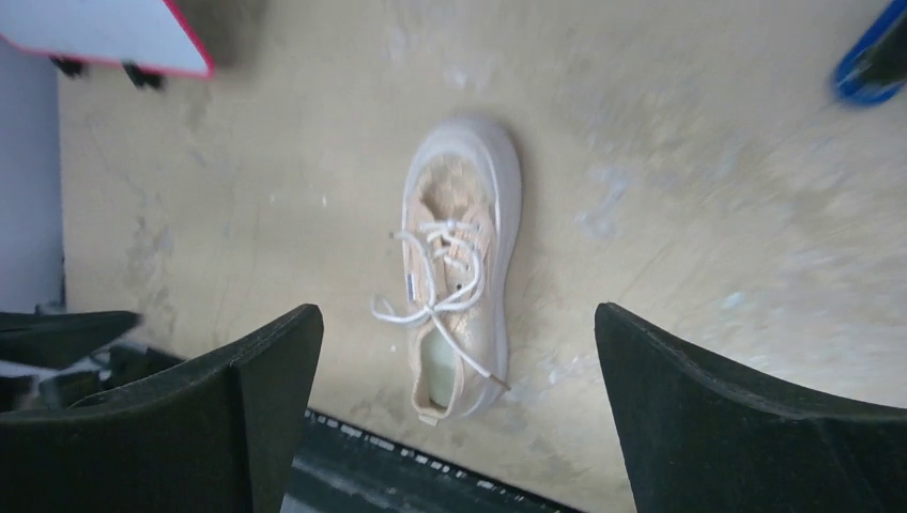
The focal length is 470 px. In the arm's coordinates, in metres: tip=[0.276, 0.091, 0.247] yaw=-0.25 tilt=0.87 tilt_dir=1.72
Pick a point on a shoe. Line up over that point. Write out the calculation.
Shoe: at (464, 189)
Where the gripper would land: (590, 251)
Gap right in the picture: about -0.091 m
Gap up in the picture: about 0.049 m
Picture right, in the arm's axes = (cos(yaw), sin(yaw)) = (cos(-0.25), sin(-0.25)) = (0.969, -0.247)
Picture up, in the arm's axes = (-sin(yaw), cos(yaw)) = (0.247, 0.969)
Move = gap right * picture right + gap up * picture up = -0.091 * (0.969, -0.247) + 0.049 * (0.247, 0.969) = (-0.076, 0.070) m
New position = tip + move = (0.276, 0.091) + (-0.076, 0.070) = (0.200, 0.161) m
Distance to move = sqrt((-0.076)^2 + 0.070^2) = 0.103 m
Already lined up (within 0.02 m)? 0.103 >= 0.02, so no
